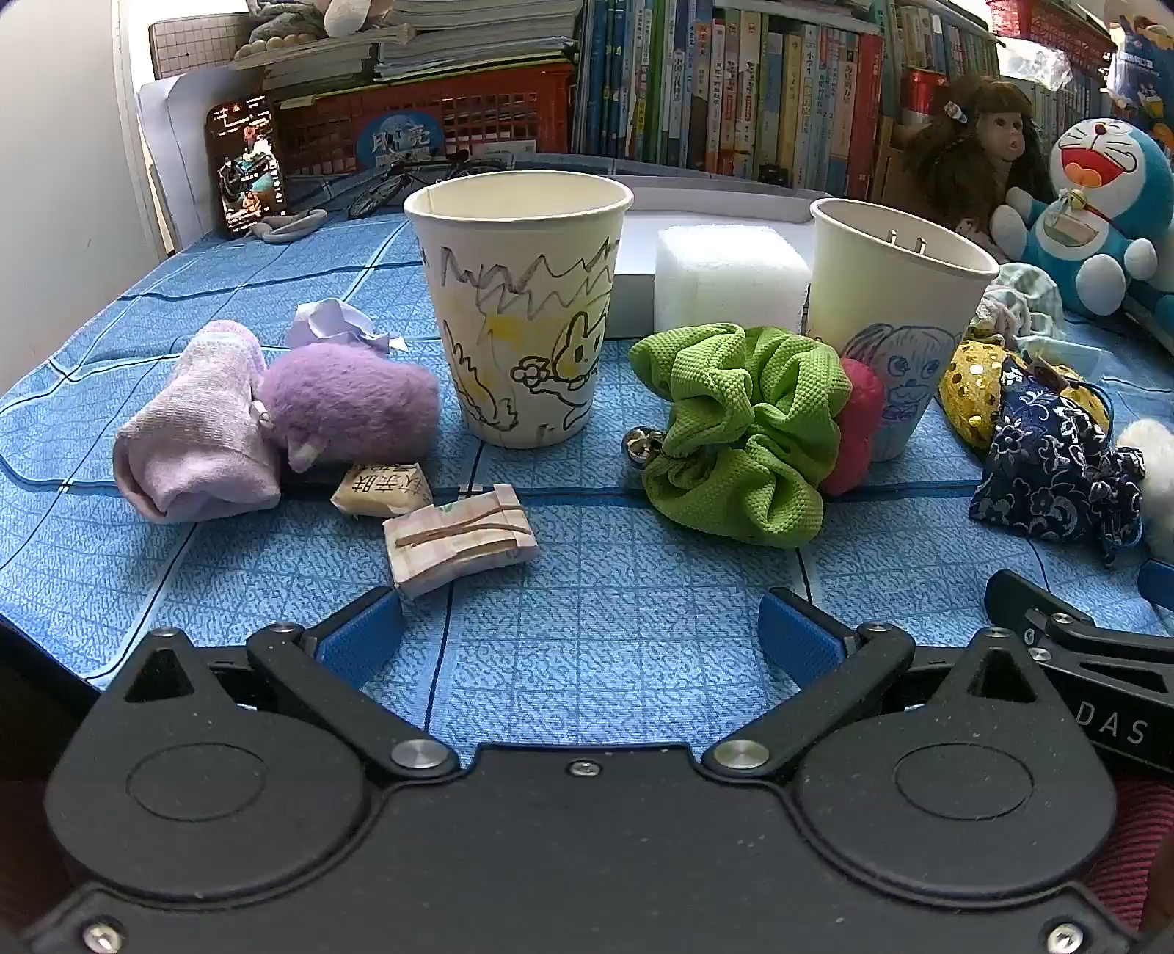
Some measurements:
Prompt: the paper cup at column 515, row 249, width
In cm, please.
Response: 6.1 centimeters

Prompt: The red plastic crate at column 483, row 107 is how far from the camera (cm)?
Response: 49.0 centimeters

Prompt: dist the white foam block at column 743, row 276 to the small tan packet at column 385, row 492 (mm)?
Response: 151 millimeters

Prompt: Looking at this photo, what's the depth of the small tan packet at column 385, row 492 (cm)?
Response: 16.9 centimeters

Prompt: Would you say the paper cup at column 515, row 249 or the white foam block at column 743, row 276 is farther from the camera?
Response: the white foam block

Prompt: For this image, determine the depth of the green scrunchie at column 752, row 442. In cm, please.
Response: 17.2 centimeters

